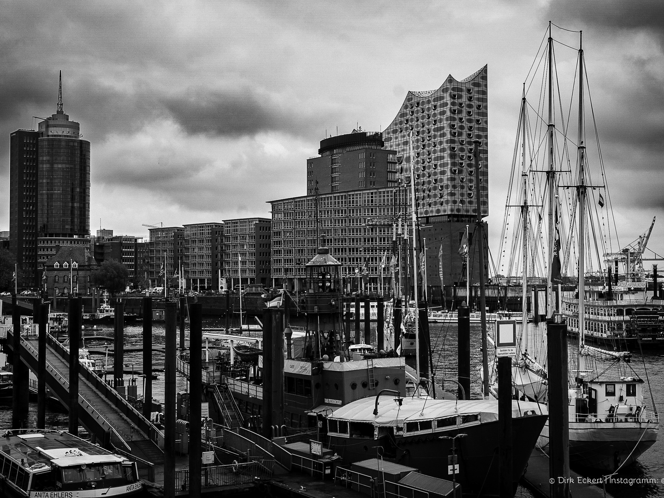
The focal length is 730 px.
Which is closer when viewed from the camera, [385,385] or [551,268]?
[385,385]

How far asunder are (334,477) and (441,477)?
14.6ft

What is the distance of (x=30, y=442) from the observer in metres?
34.6

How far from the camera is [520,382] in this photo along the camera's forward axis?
48.5 m

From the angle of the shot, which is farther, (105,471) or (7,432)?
(7,432)

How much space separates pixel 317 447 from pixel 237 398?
586 inches

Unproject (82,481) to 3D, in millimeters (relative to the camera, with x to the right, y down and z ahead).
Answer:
(-10101, 9397, 29455)

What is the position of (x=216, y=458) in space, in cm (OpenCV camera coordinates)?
(-544, 989, 3438)

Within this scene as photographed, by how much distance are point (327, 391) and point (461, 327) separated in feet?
27.5

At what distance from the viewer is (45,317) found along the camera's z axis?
41.1 m

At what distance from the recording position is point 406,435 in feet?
101

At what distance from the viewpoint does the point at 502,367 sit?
2671cm

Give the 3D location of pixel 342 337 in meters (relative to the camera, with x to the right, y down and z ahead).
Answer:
(0.58, 4.91, 40.34)

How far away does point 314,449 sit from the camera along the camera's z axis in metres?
32.6

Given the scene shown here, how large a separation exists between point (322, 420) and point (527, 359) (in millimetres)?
25303

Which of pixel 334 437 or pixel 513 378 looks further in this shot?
pixel 513 378

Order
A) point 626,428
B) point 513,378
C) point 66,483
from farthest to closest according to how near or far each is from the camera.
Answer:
1. point 513,378
2. point 626,428
3. point 66,483

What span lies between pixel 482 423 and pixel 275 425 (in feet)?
35.6

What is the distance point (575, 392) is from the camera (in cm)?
4051

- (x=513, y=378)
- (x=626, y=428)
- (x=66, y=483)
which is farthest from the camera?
(x=513, y=378)

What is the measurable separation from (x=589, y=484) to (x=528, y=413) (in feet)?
23.0

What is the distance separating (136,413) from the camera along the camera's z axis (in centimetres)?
3932

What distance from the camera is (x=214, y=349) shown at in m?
64.1
